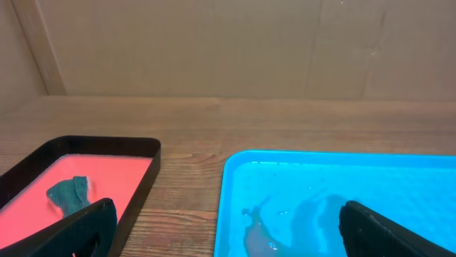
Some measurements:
- which way to nudge the arm for the tray at (288, 188), left or right
- Right.
- depth from camera for the tray at (288, 188)
Measure in m.
- 0.326m.
